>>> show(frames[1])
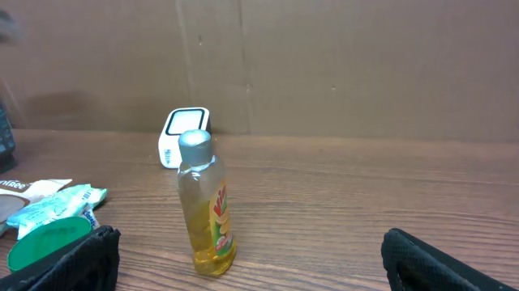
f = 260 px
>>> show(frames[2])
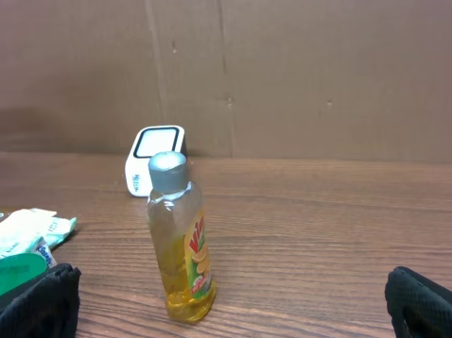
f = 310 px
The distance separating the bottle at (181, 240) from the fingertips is 170 millimetres.
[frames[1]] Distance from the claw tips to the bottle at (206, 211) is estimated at 174 millimetres.
